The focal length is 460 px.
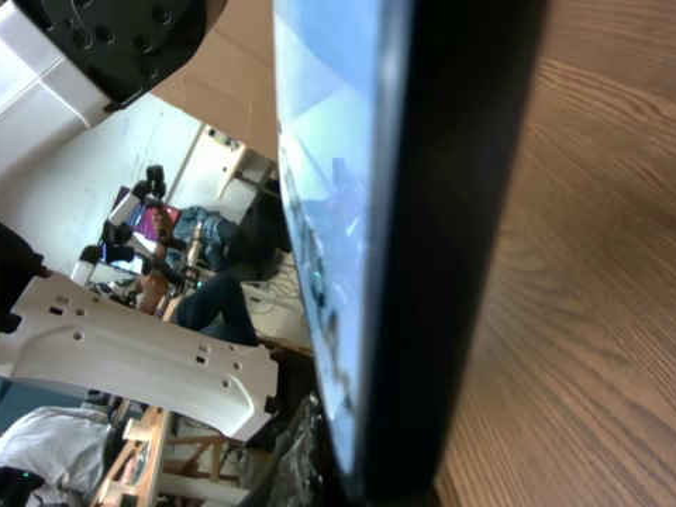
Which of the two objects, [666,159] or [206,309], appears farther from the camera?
[206,309]

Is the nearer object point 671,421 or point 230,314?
point 671,421

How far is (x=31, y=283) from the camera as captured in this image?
0.33 meters

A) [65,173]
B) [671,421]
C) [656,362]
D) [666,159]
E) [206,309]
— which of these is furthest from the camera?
[65,173]

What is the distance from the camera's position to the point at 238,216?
412.0 cm

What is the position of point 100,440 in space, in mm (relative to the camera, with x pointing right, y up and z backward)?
(-1158, -912, -2250)

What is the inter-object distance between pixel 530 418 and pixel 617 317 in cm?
10.3

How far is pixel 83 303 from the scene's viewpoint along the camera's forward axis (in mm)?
344

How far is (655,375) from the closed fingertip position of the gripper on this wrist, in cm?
28.2

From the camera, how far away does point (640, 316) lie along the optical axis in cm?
31.0

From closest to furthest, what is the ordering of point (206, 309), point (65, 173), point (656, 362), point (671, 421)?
point (671, 421)
point (656, 362)
point (206, 309)
point (65, 173)

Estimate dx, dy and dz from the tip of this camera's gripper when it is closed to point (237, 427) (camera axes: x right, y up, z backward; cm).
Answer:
(-8.6, -11.1, -28.9)

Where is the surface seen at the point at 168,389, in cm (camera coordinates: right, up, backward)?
(-13.4, -10.7, -36.4)

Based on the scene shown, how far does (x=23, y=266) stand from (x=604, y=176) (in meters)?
0.46

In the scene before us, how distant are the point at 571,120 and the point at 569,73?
69mm

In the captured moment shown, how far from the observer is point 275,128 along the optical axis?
0.85 m

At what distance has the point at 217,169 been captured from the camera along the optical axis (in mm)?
3989

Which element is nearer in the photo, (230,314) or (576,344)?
(576,344)

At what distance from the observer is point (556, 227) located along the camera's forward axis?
40.9 cm

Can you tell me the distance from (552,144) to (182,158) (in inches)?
151.29

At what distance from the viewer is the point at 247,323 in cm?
230.2

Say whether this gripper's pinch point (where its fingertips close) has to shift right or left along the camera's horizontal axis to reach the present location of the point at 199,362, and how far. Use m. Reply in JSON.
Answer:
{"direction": "left", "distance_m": 0.113}

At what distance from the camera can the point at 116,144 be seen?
149.34 inches

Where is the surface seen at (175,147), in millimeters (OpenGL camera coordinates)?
(-1370, 898, -3878)

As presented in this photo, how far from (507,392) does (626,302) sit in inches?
4.76

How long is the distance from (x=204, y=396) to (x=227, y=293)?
191.6 cm

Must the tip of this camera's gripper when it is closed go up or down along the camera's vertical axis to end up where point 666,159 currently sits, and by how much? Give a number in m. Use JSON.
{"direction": "up", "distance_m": 0.106}
